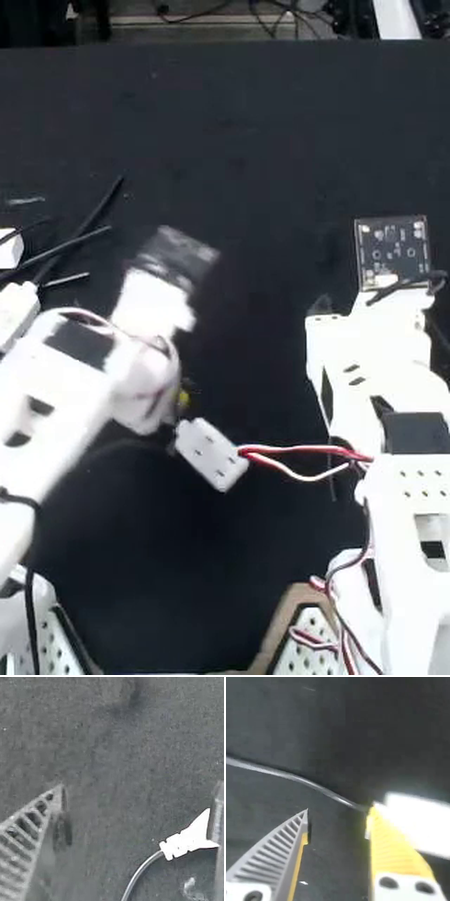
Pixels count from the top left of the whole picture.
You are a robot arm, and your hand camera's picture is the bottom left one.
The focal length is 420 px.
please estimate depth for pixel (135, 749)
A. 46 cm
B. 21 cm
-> B. 21 cm
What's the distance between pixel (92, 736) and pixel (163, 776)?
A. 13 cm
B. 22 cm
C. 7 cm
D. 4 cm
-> D. 4 cm
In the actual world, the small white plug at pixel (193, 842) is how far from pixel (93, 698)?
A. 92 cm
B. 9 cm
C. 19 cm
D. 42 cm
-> B. 9 cm
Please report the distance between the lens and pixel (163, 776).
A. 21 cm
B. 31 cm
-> A. 21 cm
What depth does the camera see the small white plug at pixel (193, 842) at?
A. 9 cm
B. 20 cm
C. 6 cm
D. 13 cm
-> B. 20 cm
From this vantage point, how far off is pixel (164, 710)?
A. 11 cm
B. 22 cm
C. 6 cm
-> B. 22 cm
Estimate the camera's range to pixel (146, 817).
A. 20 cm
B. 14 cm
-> A. 20 cm
